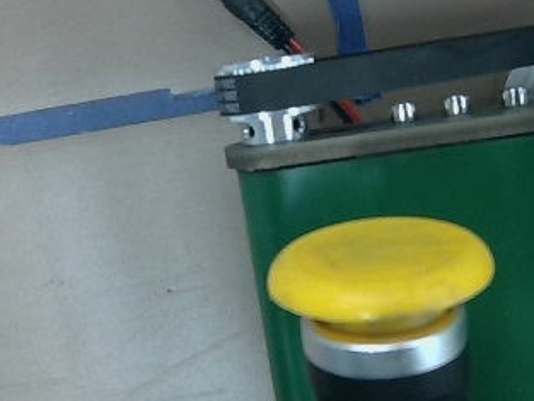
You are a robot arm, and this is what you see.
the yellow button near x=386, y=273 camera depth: 5.2 inches.
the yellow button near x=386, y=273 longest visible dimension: 1.5 inches.
